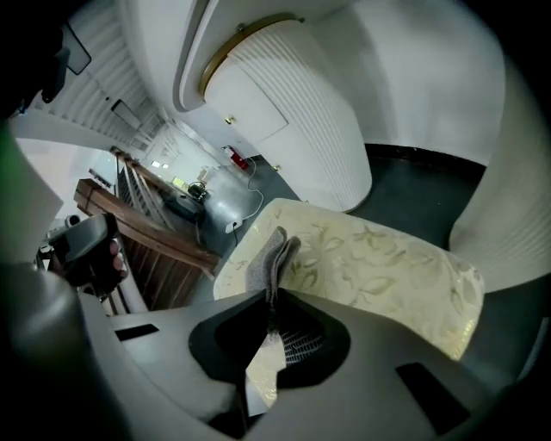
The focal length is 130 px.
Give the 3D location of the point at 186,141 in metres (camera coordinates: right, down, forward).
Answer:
(-2.576, -2.358, 2.978)

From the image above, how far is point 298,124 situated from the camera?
0.29 m

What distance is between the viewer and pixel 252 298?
0.280 feet

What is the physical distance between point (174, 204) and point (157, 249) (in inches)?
54.04

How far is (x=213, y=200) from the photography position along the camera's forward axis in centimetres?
225.9

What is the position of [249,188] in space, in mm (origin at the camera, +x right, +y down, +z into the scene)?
(-311, -415, 1516)

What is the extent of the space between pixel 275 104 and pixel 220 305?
1.246 feet

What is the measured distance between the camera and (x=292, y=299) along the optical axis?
0.09 m

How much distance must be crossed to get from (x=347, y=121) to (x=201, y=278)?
5.090 feet

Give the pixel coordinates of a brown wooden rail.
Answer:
(145, 226)

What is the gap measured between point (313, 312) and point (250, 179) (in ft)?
5.64

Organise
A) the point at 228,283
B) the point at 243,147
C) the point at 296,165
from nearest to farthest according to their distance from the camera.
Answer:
the point at 228,283 < the point at 296,165 < the point at 243,147

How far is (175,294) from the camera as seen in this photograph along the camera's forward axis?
111.2 cm

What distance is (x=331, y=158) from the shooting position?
36.8 cm

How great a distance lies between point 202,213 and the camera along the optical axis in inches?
86.82

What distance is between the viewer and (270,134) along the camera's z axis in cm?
32.6

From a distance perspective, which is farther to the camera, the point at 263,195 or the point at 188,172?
the point at 188,172

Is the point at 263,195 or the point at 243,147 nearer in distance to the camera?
the point at 263,195
